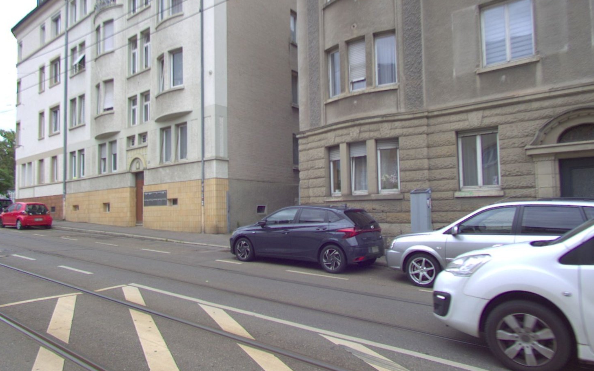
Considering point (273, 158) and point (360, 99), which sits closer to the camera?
point (360, 99)

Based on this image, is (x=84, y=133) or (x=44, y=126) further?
(x=44, y=126)

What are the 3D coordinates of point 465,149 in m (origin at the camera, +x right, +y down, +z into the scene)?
(4.73, -0.99, 11.99)

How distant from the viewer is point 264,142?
19.3 m

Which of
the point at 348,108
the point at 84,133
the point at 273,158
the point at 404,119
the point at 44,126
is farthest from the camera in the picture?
the point at 44,126

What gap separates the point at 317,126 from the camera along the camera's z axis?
13.9 meters

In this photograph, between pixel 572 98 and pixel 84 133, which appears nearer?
pixel 572 98

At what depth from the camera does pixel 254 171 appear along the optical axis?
1859cm

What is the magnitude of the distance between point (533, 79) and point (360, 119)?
4.44 m

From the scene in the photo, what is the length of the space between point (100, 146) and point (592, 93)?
72.0ft

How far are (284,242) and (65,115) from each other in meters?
22.2

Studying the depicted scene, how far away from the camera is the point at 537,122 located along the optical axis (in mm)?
10501

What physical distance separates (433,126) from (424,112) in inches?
18.4

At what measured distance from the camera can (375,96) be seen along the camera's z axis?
41.3ft

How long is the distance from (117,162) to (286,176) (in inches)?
434

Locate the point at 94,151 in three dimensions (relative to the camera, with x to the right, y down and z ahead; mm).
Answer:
(-11694, -1947, 22628)

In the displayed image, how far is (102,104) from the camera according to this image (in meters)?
21.6

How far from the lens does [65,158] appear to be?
25.0m

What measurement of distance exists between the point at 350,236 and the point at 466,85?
5793 mm

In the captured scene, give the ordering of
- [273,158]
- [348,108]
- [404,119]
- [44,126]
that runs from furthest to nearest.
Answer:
[44,126]
[273,158]
[348,108]
[404,119]

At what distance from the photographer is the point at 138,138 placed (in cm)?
2009

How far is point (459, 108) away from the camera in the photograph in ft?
37.9

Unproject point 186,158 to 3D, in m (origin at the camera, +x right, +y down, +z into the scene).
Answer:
(-4.90, -1.15, 17.59)
